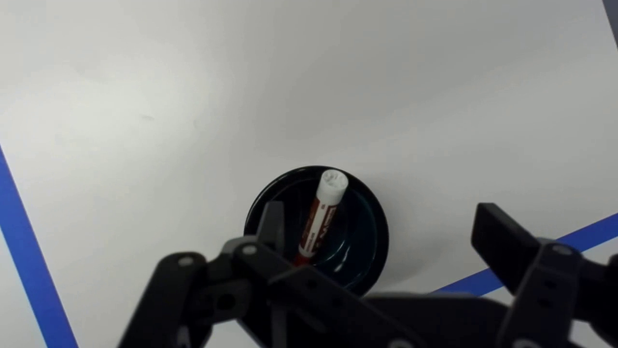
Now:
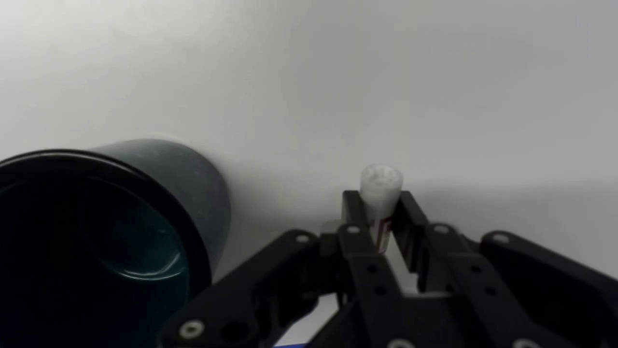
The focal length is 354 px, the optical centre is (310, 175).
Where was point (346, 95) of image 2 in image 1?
[419, 114]
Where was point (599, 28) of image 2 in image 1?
[553, 31]
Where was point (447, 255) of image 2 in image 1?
on the gripper
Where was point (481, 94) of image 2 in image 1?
[499, 89]
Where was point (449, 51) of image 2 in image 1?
[471, 70]
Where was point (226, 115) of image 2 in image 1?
[352, 147]
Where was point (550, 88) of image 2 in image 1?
[539, 73]
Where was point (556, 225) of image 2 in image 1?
[579, 158]
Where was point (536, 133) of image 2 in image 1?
[541, 103]
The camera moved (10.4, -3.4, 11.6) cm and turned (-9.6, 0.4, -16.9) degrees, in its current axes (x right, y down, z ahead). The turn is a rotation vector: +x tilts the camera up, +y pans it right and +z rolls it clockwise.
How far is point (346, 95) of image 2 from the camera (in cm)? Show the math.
Same point in image 1: (419, 114)
Lens distortion: small
Corrected for the turn = (419, 114) rotated by (9.6, -0.4, 16.9) degrees = (443, 88)
Disparity in x = 443 - 346 = 97 px
Pixels from centre = 443 - 310 = 133 px
Depth = (focal length * move right - pixels from centre * move ahead) / disparity = (354 * 10.4 - 133 * 11.6) / 97 = (3681.6 - 1542.8) / 97 = 2138.8 / 97 = 22.0 cm
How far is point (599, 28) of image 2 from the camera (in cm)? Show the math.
Same point in image 1: (553, 31)
Lens distortion: small
Corrected for the turn = (553, 31) rotated by (9.6, -0.4, 16.9) degrees = (608, 43)
Disparity in y = 43 - 28 = 15 px
Pixels from centre = 43 - 175 = -132 px
Depth = (focal length * move down - pixels from centre * move ahead) / disparity = (354 * (-3.4) - (-132) * 11.6) / 15 = (-1203.6 - (-1531.2)) / 15 = 327.6 / 15 = 21.8 cm
